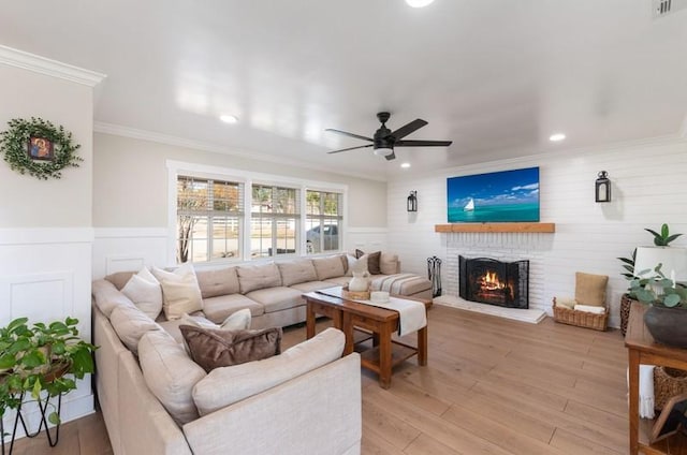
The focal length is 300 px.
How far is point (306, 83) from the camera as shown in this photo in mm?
2385

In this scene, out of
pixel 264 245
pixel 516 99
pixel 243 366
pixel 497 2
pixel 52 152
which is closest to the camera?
pixel 243 366

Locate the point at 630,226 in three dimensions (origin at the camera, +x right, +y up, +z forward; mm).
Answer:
(3768, 7, 3971)

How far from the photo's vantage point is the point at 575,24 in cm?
169

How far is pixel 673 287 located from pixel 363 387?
7.14 ft

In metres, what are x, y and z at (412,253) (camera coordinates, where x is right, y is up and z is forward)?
(1.46, -0.55, 6.37)

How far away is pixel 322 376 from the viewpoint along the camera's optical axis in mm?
1413

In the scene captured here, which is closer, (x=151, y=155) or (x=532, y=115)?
(x=532, y=115)

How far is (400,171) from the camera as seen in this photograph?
6039mm

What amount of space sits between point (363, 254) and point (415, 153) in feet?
6.97

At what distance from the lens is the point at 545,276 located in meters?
4.68

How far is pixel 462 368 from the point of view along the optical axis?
9.63 ft

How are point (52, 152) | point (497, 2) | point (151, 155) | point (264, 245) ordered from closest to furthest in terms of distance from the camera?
point (497, 2), point (52, 152), point (151, 155), point (264, 245)

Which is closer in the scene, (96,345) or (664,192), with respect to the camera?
(96,345)

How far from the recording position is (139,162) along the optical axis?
356 centimetres

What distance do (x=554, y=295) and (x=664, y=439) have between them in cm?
304

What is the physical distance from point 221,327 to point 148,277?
1686mm

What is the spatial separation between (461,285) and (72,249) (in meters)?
5.36

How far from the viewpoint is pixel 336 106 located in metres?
2.83

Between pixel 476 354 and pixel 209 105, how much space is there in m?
3.69

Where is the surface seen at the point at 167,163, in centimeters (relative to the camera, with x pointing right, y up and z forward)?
(-218, 79, 377)

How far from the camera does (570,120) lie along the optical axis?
3.22m

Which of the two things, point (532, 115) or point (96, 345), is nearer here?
point (96, 345)
